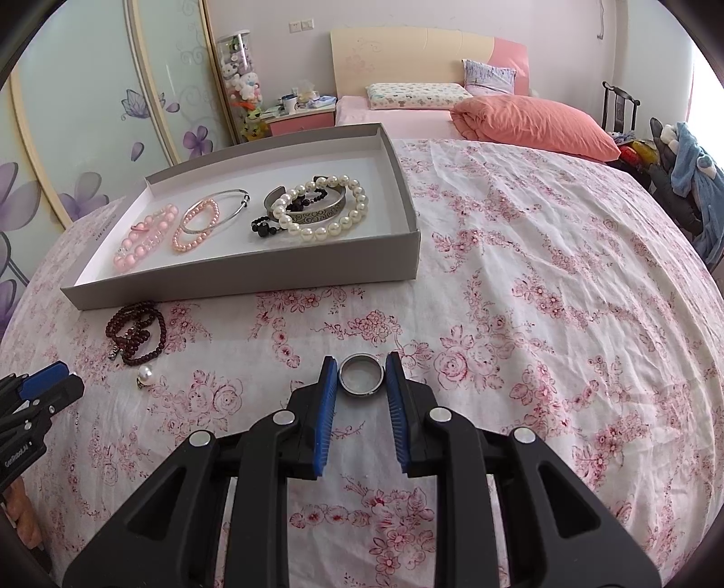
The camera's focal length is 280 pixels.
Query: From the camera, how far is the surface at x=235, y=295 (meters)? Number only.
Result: 0.165
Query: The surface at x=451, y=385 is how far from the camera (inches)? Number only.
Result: 4.7
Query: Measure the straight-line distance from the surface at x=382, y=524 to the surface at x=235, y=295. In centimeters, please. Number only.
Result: 15.1
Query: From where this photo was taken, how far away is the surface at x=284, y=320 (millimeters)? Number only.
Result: 150
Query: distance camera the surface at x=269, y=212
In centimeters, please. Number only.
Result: 20.4
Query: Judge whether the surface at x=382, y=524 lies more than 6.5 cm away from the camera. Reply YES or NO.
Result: YES
